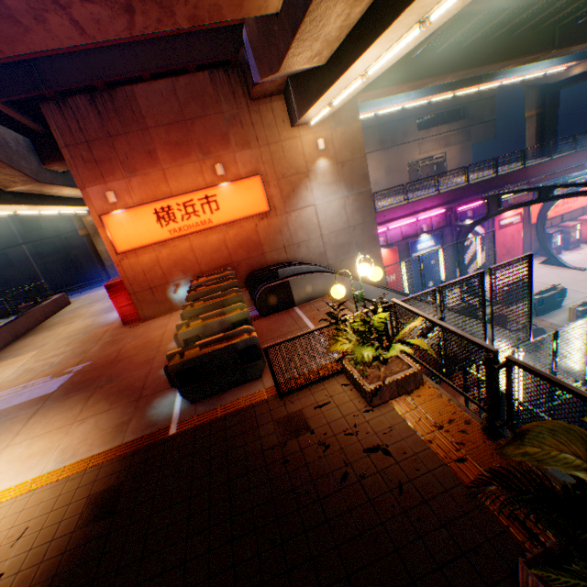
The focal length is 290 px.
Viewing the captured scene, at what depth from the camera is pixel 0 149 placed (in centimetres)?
1107

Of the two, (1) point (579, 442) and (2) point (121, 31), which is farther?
(2) point (121, 31)

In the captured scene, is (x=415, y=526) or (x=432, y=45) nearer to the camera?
(x=415, y=526)

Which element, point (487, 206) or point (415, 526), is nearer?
point (415, 526)

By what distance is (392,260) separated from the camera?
20547 mm

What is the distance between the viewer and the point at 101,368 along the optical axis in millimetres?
9594

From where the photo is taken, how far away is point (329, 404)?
5.40 m

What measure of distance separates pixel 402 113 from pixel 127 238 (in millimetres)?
40450

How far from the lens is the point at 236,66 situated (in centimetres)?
1170

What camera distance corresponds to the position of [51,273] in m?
34.0

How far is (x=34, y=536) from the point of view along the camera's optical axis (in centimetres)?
441

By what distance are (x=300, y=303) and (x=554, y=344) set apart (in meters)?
7.28

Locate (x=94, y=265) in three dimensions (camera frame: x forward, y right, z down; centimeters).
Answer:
(3409, -2307, -325)

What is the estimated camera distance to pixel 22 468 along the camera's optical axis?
234 inches

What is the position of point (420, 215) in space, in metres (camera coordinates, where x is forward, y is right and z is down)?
(20.11, 8.70, -5.37)

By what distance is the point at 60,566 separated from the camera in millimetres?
3889

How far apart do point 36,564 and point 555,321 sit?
2123 centimetres

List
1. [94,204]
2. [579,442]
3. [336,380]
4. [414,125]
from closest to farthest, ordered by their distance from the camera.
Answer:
[579,442] < [336,380] < [94,204] < [414,125]

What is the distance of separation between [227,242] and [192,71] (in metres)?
6.92

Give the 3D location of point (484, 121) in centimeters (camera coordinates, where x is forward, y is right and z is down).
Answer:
(4225, 2753, -2476)

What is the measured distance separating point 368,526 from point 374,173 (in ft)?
140

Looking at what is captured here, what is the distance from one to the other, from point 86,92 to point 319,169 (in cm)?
995

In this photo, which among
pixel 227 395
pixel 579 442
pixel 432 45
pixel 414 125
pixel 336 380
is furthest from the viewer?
pixel 414 125
